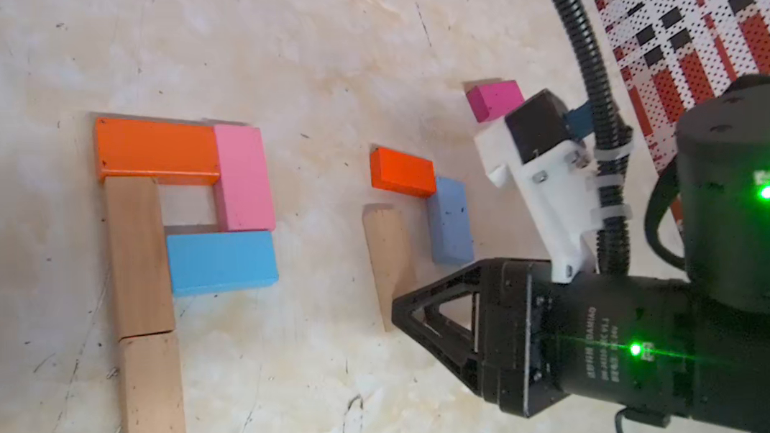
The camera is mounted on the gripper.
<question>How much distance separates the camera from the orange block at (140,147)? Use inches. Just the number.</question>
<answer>9.8</answer>
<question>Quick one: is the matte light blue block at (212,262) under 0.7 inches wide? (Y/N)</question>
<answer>N</answer>
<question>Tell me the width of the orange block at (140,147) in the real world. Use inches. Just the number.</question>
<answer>1.2</answer>
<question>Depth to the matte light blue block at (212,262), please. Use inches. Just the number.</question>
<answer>9.9</answer>
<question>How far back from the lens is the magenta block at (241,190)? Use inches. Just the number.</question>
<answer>10.7</answer>
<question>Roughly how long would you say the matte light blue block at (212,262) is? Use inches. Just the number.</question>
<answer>2.2</answer>
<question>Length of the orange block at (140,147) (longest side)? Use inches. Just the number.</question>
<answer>2.4</answer>
